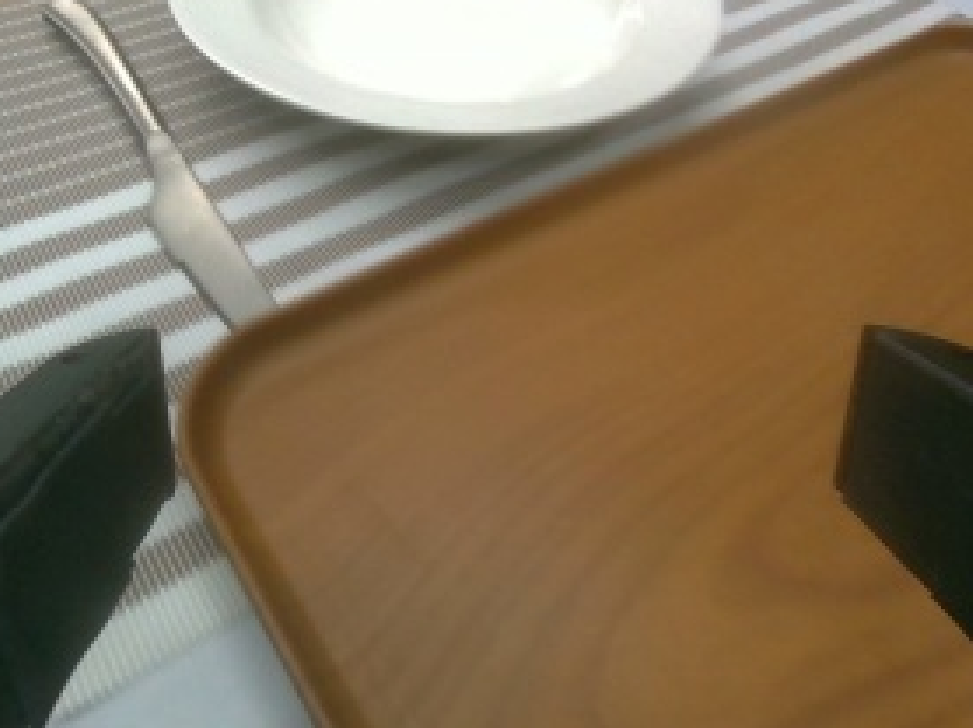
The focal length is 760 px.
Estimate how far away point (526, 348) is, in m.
0.214
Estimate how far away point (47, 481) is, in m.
0.066
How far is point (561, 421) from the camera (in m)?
0.199
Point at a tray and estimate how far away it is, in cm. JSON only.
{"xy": [509, 442], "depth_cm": 19.5}
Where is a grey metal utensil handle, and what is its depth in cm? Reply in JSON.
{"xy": [201, 246], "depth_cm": 23.6}
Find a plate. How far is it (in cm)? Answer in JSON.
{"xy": [439, 12], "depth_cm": 32.6}
